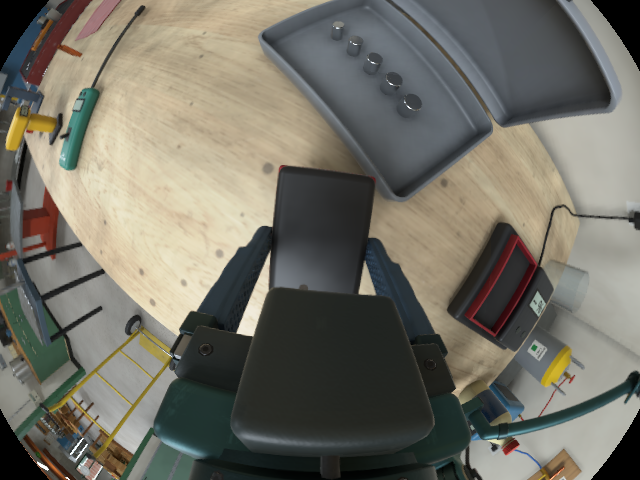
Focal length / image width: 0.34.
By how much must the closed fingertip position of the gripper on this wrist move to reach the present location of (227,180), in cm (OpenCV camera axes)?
(-11.2, -7.3, 7.3)

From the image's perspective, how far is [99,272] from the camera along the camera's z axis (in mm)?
1119

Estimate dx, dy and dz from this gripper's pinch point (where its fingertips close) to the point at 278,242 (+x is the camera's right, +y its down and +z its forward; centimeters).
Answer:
(-2.9, 0.1, -1.5)

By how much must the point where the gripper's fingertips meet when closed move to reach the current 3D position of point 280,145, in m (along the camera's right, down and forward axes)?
(-0.046, -0.112, 0.067)

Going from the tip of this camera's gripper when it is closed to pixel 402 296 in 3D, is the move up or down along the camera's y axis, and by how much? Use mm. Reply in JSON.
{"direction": "down", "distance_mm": 27}

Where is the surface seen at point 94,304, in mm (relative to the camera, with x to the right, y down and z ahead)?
(-2221, 635, 1247)

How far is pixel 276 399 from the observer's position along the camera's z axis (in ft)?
0.08

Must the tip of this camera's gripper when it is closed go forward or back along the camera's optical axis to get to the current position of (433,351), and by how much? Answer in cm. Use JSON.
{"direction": "back", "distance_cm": 11.0}

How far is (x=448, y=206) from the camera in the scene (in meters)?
0.25

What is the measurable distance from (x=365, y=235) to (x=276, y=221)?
6.4 cm

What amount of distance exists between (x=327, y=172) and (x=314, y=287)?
8.4 centimetres

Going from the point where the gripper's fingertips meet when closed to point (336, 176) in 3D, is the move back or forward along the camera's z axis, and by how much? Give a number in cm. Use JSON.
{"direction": "back", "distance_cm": 2.2}

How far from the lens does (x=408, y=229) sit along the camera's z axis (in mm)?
256

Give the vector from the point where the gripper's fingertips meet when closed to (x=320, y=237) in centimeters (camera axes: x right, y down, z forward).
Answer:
(0.1, -0.3, -1.5)

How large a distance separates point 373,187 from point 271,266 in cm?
9.4

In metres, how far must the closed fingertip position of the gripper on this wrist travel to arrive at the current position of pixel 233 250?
0.14

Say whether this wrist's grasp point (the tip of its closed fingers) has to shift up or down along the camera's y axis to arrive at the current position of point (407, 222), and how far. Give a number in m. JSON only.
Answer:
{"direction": "up", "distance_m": 0.023}

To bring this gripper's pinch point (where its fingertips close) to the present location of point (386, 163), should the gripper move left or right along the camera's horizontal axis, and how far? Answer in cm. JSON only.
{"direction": "right", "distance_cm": 7.8}

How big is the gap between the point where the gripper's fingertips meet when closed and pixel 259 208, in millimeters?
114

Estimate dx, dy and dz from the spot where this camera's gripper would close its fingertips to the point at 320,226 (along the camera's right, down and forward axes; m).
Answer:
(0.001, -0.011, -0.016)
